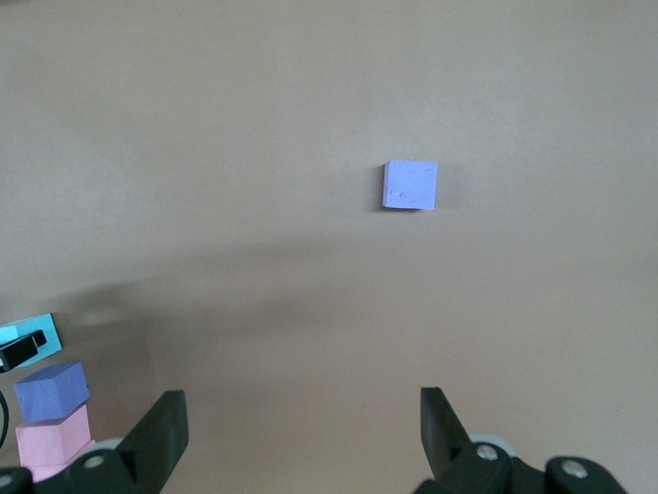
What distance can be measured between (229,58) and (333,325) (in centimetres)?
40.3

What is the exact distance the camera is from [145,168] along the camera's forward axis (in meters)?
0.565

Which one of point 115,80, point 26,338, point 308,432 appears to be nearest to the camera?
point 26,338

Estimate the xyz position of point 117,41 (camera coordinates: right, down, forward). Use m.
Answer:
(-0.295, -0.285, 0.543)

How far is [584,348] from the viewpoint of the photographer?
57.8 cm

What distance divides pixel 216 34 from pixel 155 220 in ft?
0.894

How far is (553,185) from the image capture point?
55.0cm

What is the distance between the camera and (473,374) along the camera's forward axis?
1.933ft

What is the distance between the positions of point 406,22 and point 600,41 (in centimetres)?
25.8

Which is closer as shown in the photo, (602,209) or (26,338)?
(26,338)

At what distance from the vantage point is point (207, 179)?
565mm

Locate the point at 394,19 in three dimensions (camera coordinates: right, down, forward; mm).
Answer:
(84, -308, 529)

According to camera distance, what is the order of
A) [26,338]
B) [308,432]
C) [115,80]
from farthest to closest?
[308,432] → [115,80] → [26,338]

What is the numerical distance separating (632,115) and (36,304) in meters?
0.896

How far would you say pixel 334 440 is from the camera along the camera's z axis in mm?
610

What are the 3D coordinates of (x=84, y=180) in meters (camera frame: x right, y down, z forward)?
(-0.356, -0.098, 0.569)

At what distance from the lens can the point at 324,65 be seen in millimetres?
540

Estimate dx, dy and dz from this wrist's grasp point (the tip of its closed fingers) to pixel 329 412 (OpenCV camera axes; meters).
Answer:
(0.008, 0.189, 0.441)

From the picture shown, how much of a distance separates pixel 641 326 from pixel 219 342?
0.617 metres

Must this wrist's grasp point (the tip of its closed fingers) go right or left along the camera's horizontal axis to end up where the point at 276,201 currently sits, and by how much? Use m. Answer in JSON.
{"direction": "left", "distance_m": 0.068}

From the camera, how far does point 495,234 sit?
1.843 feet

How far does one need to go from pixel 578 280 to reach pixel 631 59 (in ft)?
0.995

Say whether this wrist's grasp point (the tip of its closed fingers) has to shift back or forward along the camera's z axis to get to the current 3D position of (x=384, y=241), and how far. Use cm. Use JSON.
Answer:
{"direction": "forward", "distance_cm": 40.5}

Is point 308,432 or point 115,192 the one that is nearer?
point 115,192

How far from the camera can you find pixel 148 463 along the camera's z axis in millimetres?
119

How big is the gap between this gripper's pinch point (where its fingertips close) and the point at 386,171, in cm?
40.2

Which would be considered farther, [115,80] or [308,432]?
[308,432]
